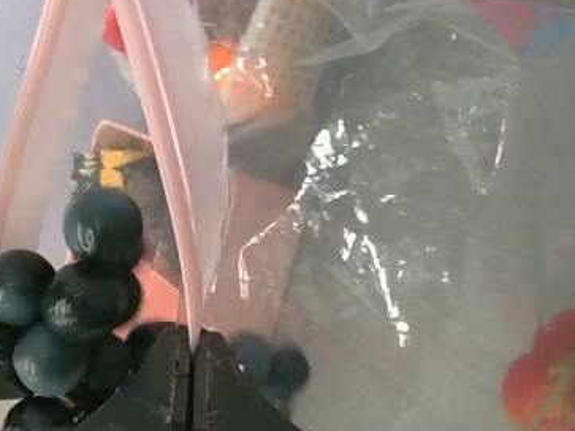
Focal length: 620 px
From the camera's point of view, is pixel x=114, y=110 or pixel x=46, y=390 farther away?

pixel x=114, y=110

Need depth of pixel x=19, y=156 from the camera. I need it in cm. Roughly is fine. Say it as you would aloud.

sixteen centimetres

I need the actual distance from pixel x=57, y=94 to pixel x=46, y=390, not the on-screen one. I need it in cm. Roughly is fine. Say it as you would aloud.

eight centimetres

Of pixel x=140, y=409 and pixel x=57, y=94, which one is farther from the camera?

pixel x=57, y=94

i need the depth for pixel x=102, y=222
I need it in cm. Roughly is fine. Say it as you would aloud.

fifteen centimetres

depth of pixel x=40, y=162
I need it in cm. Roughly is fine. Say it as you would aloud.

seventeen centimetres

